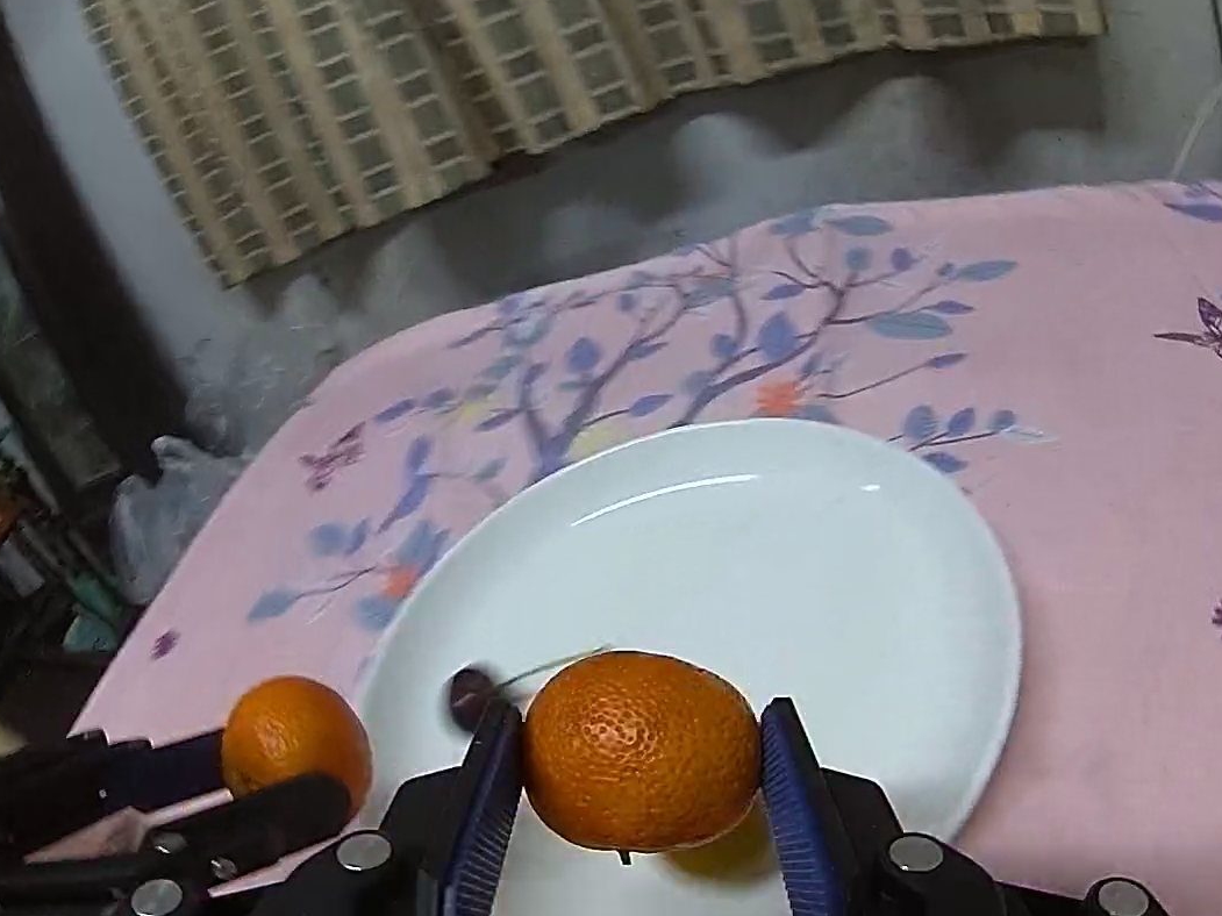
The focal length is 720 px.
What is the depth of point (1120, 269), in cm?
34.4
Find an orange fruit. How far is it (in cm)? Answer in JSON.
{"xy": [641, 750], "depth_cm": 10.6}
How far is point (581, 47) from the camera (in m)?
0.680
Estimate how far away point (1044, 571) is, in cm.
23.8
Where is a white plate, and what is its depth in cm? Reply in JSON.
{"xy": [802, 560], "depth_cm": 28.3}
